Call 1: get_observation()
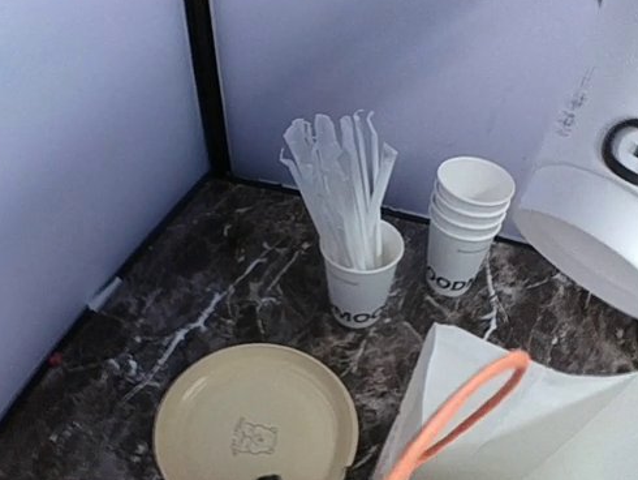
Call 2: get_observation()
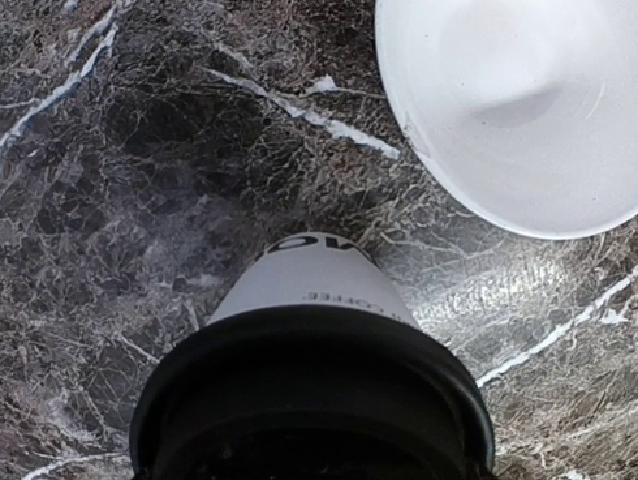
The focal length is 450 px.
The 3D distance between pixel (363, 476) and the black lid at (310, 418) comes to 19 mm.
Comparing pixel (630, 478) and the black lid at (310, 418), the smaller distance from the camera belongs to the black lid at (310, 418).
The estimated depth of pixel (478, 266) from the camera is 194 mm.
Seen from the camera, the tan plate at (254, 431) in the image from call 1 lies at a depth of 417 mm.
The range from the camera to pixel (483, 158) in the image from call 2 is 149 mm.
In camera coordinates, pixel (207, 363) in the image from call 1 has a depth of 454 mm.
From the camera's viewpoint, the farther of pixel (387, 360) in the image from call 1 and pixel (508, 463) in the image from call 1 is pixel (387, 360) in the image from call 1.
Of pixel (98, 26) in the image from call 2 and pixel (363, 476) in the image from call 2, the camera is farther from pixel (98, 26) in the image from call 2.
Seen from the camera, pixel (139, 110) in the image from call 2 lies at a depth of 173 mm.
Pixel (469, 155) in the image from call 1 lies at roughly 644 mm from the camera.
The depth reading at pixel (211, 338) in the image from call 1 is 510 mm.
